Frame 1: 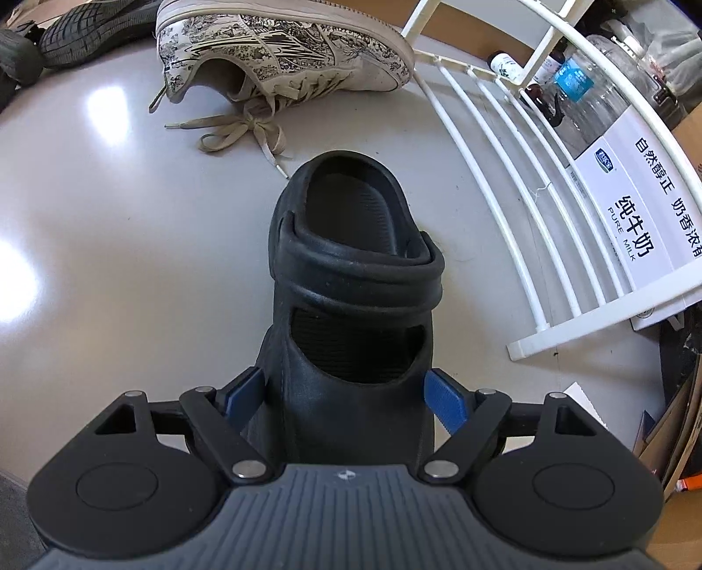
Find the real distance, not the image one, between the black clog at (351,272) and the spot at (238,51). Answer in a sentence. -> The black clog at (351,272) and the spot at (238,51) are 22.9 centimeters apart.
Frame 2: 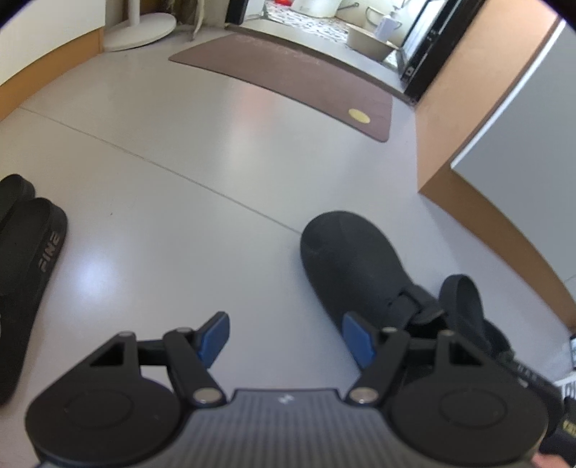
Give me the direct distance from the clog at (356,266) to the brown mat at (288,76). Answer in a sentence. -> The estimated distance from the brown mat at (288,76) to the clog at (356,266) is 56.0 centimeters.
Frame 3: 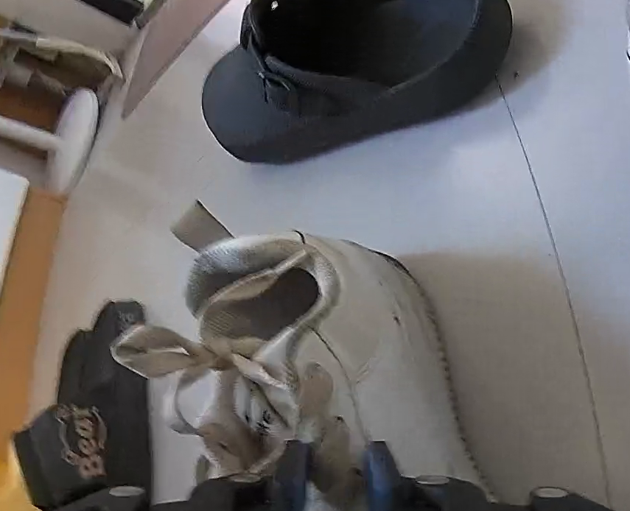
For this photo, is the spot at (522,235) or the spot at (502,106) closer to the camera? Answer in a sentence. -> Weighing the spot at (522,235) against the spot at (502,106) for camera distance, the nearer is the spot at (522,235).
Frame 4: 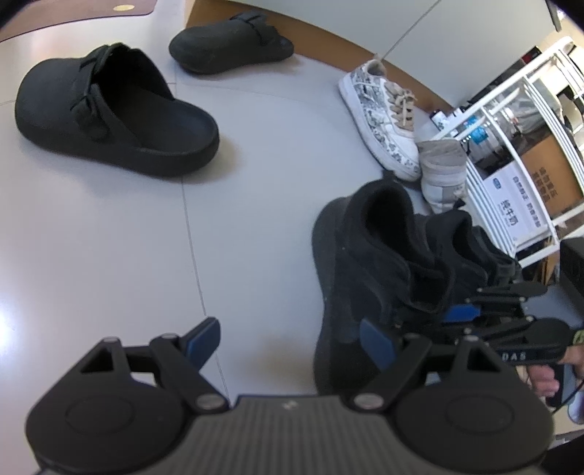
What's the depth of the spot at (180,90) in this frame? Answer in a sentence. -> From where the picture was taken, the spot at (180,90) is about 31.8 centimeters away.
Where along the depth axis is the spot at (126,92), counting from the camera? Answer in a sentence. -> From where the picture was taken, the spot at (126,92) is about 22.2 centimeters away.
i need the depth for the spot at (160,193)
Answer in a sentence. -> Along the camera's viewing axis, the spot at (160,193) is 25.0 centimeters out.
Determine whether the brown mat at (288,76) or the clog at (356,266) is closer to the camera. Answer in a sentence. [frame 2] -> Measured from the camera, the closer of the brown mat at (288,76) and the clog at (356,266) is the clog.
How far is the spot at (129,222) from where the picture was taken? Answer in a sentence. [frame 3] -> The spot at (129,222) has a depth from the camera of 73.2 centimeters.
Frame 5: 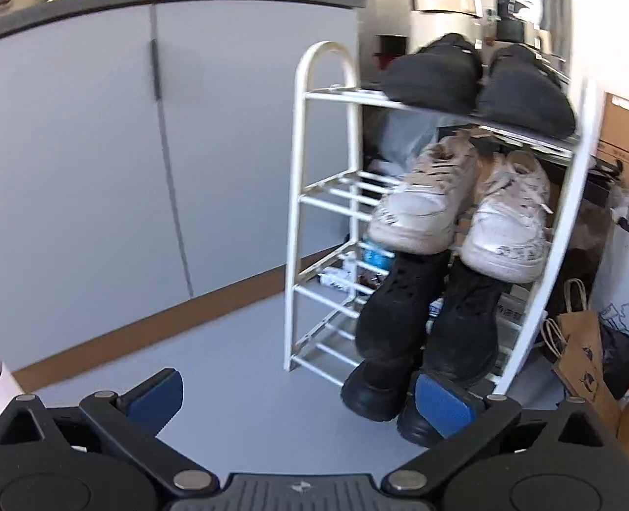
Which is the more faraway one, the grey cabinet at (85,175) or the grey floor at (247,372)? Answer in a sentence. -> As for the grey cabinet at (85,175) and the grey floor at (247,372), the farther away is the grey floor.
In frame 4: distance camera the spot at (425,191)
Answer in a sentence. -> Along the camera's viewing axis, the spot at (425,191) is 43.7 centimeters out.
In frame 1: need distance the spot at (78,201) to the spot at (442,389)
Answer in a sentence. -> Between the spot at (78,201) and the spot at (442,389), the distance is 32.1 centimeters.
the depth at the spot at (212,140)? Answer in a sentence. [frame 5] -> From the lens, the spot at (212,140) is about 71.1 centimeters away.
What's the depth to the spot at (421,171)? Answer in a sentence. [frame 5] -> The spot at (421,171) lies at roughly 48.3 centimeters from the camera.
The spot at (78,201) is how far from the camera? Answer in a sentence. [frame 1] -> The depth of the spot at (78,201) is 20.8 centimeters.
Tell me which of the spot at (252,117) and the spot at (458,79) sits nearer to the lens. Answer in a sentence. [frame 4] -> Of the two, the spot at (252,117) and the spot at (458,79), the one nearest the camera is the spot at (252,117).
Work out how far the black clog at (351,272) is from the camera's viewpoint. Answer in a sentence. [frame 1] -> The estimated depth of the black clog at (351,272) from the camera is 12.1 centimeters.
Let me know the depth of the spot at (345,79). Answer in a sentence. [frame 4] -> The camera is separated from the spot at (345,79) by 50.6 centimeters.
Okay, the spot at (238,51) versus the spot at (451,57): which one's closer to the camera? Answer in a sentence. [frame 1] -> Between the spot at (451,57) and the spot at (238,51), the nearer to the camera turns out to be the spot at (238,51).
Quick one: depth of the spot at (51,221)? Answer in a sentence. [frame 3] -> The range from the camera to the spot at (51,221) is 109.2 centimeters.
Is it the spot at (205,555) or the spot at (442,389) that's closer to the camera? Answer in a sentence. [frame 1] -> Comparing the spot at (205,555) with the spot at (442,389), the nearer to the camera is the spot at (205,555).
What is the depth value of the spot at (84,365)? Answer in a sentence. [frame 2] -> Along the camera's viewing axis, the spot at (84,365) is 6.2 centimeters out.
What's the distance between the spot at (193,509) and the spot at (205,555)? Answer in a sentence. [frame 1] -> Between the spot at (193,509) and the spot at (205,555), the distance is 1.1 centimeters.
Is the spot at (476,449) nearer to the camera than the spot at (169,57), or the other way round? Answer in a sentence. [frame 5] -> From the camera's viewpoint, the closer of the spot at (169,57) and the spot at (476,449) is the spot at (476,449).
